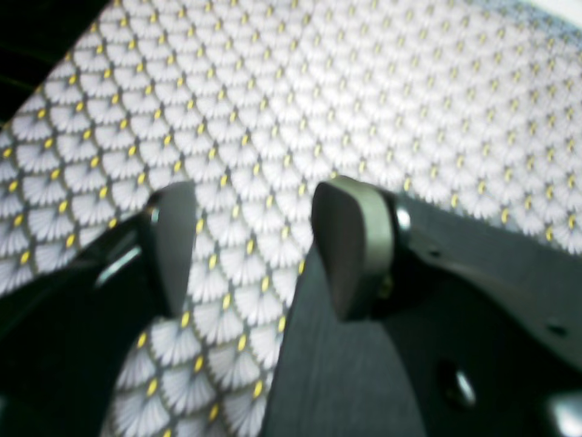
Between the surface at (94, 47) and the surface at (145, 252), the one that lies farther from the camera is the surface at (94, 47).
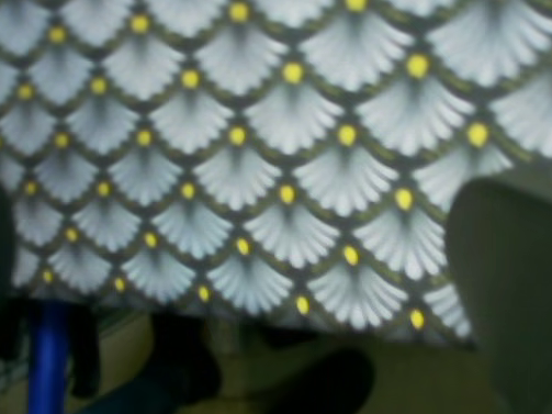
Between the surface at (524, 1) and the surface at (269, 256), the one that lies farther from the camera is the surface at (269, 256).
